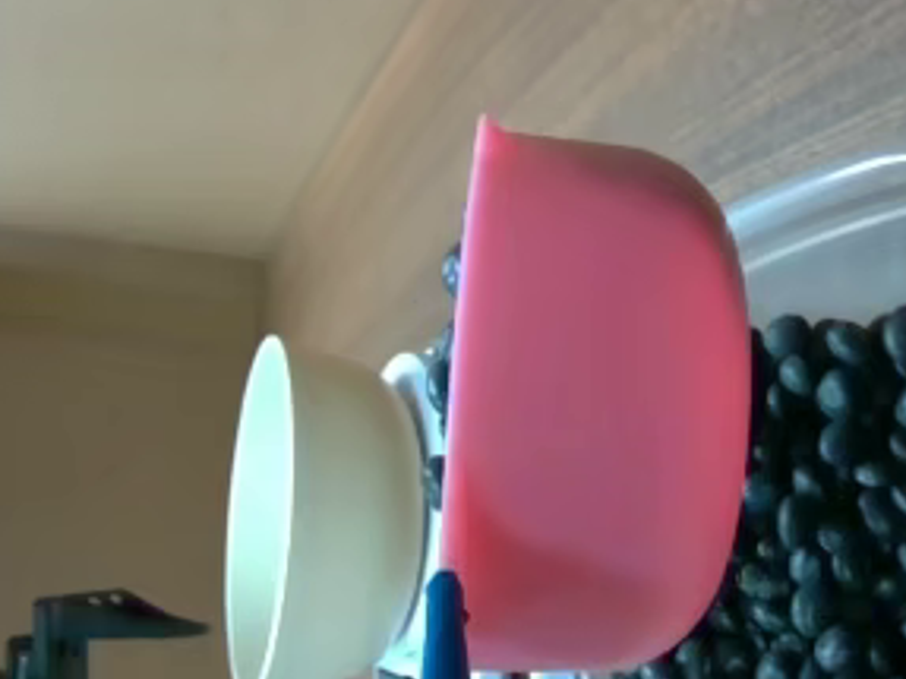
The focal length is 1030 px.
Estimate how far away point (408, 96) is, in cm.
68.6
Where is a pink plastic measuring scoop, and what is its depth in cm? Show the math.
Location: (598, 415)
Edges: (580, 669), (618, 146)
Apparent size = sqrt((618 - 580)^2 + (669 - 146)^2) = 524 px
True size ≈ 6.7 cm
Distance from the camera = focal length * true size / apparent size = 1030 * 6.7 / 524 = 13.2 cm
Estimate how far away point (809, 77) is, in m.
0.282
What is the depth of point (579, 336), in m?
0.124
